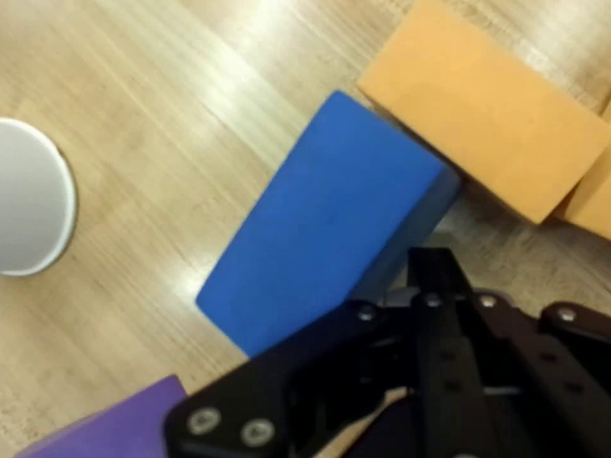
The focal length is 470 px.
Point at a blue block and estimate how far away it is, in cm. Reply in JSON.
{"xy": [356, 201], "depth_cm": 10.5}
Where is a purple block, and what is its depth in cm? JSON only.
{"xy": [118, 433], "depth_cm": 20.6}
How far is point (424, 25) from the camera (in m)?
0.160
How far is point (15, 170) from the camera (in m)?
0.207
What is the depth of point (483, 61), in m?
0.156
